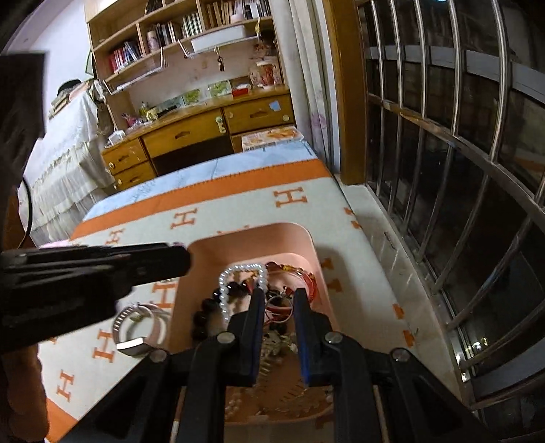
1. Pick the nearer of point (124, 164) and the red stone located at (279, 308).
red stone located at (279, 308)
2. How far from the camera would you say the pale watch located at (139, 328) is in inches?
7.9
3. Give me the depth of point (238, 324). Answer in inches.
3.4
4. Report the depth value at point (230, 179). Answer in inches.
16.6
